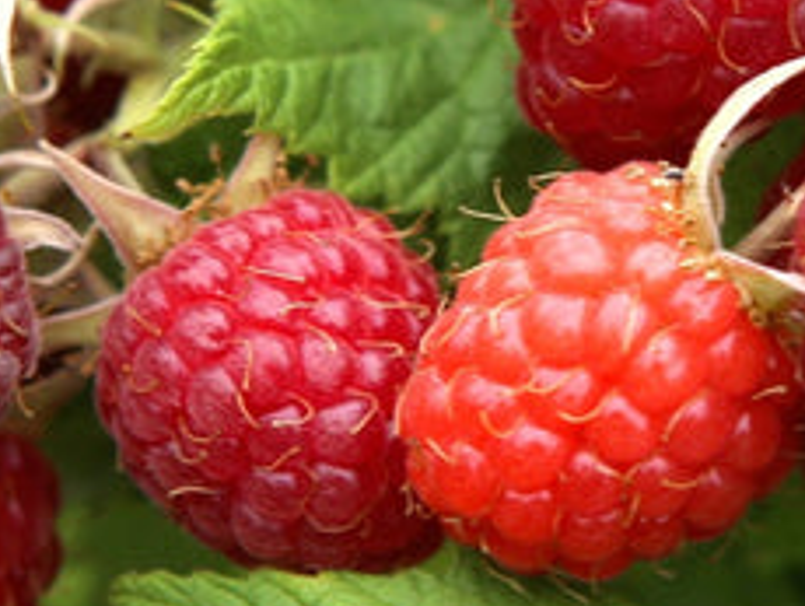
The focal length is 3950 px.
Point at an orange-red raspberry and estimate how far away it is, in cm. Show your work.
Position in the image: (596, 387)
Edges: (516, 569), (680, 187)
Span in the image = sqrt((680 - 516)^2 + (569 - 187)^2) = 416 px
Real span: about 1.9 cm
Distance from the camera = focal length * real span / span in the image = 3950 * 1.9 / 416 = 18.0 cm
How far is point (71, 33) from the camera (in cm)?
19.6
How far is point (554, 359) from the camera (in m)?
0.178
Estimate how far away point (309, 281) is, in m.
0.186
